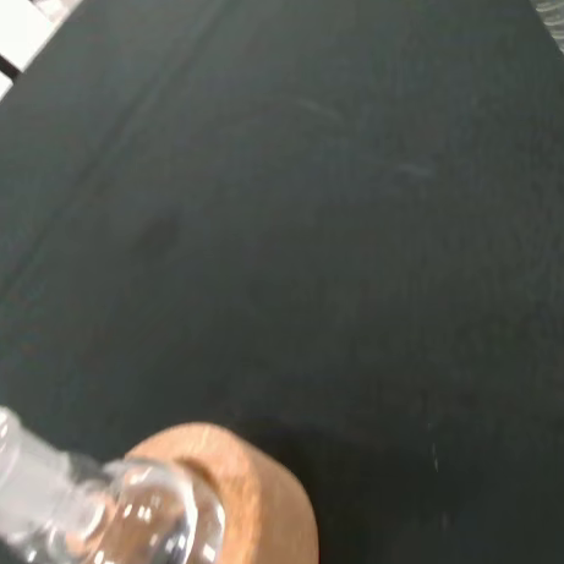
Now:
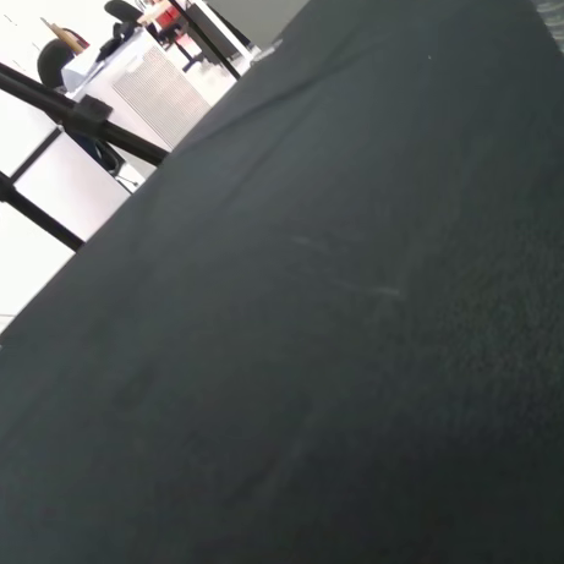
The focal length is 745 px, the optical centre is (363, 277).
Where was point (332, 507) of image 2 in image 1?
[392, 351]
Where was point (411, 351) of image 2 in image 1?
[444, 227]
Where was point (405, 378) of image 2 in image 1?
[442, 250]
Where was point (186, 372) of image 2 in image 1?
[209, 226]
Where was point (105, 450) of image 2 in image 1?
[139, 292]
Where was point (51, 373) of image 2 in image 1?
[40, 212]
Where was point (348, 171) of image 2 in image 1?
[344, 35]
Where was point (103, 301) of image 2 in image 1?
[77, 140]
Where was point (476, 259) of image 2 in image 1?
[496, 149]
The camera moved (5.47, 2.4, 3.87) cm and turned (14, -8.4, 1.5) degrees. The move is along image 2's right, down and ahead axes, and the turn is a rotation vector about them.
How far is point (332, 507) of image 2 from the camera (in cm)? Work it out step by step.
In image 1: (392, 351)
Lens distortion: small
With the camera's turn undone = (392, 351) rotated by (-14, 8.4, -1.5) degrees = (513, 544)
Disparity in x = 513 − 332 = 181 px
Pixels from centre = 513 − 363 = 150 px
Depth = (focal length × move right − pixels from centre × move ahead) / disparity = (745 × 5.47 − 150 × 3.87) / 181 = (4075.15 − 580.5) / 181 = 3494.65 / 181 = 19.3 cm
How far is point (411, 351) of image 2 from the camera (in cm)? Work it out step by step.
In image 1: (444, 227)
Lens distortion: small
With the camera's turn undone = (444, 227) rotated by (-14, 8.4, -1.5) degrees = (561, 408)
Disparity in x = 561 − 411 = 150 px
Pixels from centre = 561 − 363 = 198 px
Depth = (focal length × move right − pixels from centre × move ahead) / disparity = (745 × 5.47 − 198 × 3.87) / 150 = (4075.15 − 766.26) / 150 = 3308.89 / 150 = 22.1 cm
